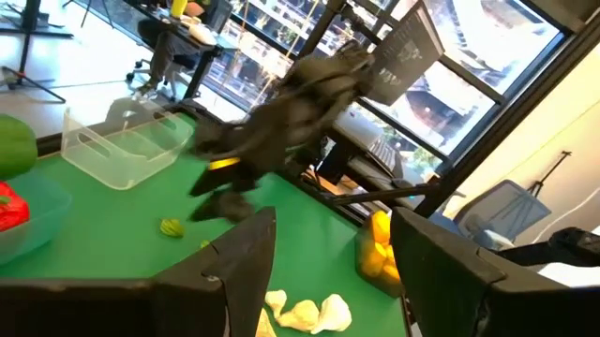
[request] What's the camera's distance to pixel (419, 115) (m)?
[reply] The depth is 3.589 m.
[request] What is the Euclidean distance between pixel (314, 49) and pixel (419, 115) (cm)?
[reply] I'd say 274.6 cm.
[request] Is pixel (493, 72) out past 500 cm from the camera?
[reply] No
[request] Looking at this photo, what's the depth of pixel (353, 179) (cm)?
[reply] That's 119.2 cm.
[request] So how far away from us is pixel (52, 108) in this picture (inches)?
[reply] It's 75.2 in away.
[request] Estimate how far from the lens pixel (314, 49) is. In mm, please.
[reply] 1198 mm.
